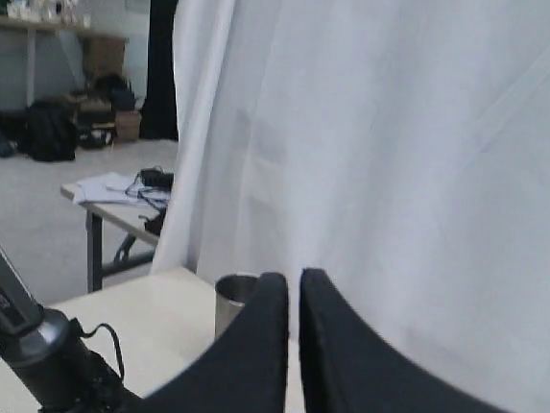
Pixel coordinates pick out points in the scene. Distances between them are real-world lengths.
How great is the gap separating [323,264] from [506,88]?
0.38m

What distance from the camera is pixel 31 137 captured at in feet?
12.88

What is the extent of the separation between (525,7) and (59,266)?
7.616 ft

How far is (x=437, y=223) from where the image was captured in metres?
0.64

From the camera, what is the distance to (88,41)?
4.28 meters

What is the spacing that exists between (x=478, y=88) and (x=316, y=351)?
0.57 m

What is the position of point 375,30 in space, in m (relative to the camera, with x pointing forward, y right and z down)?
(0.645, 0.138, -0.241)

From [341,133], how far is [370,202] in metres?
0.11

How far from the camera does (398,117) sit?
0.65 metres

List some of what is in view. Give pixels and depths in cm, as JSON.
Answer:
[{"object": "grey floor", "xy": [17, 214], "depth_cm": 283.3}]

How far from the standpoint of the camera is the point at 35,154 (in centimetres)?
388.3

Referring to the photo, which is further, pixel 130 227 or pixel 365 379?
pixel 130 227

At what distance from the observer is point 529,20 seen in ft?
1.72

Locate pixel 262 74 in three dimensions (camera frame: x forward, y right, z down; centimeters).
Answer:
(79.3, -2.1, -22.3)

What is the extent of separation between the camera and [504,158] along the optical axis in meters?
0.57

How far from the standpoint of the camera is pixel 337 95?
70.6 cm

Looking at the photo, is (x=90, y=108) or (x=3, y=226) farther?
(x=90, y=108)

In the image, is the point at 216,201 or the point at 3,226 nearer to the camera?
the point at 216,201
